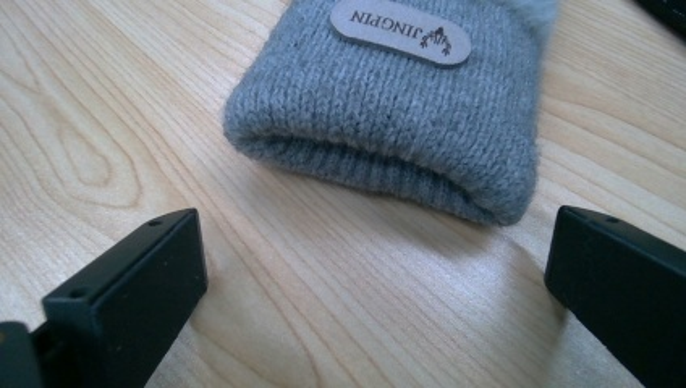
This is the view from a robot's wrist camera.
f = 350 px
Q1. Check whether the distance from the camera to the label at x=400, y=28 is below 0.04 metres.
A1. No

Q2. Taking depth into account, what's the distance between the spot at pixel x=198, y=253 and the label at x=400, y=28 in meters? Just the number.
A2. 0.074

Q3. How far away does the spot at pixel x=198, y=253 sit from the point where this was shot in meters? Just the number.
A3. 0.080

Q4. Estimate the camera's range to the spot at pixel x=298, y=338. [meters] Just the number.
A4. 0.090

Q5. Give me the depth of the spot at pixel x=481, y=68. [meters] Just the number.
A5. 0.090

